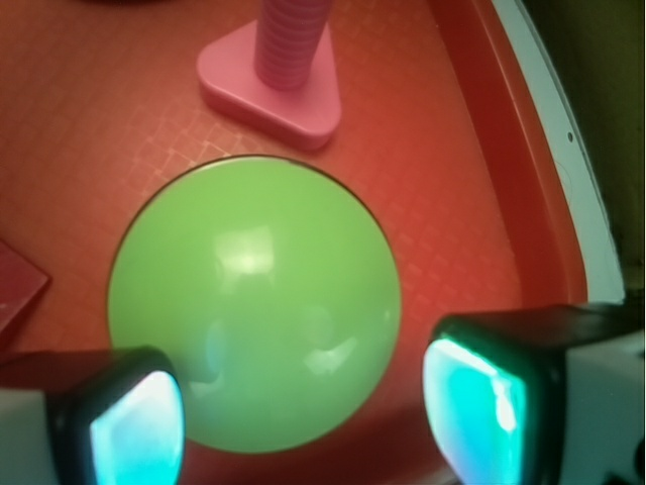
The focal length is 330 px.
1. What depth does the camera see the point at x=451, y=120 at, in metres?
0.129
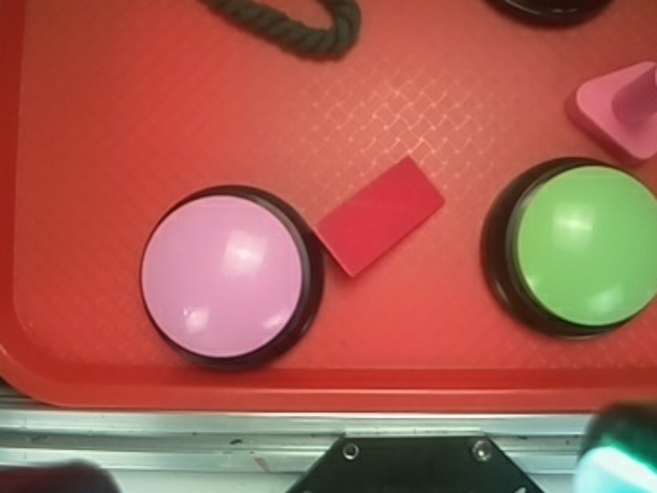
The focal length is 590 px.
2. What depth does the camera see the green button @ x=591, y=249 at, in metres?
0.252
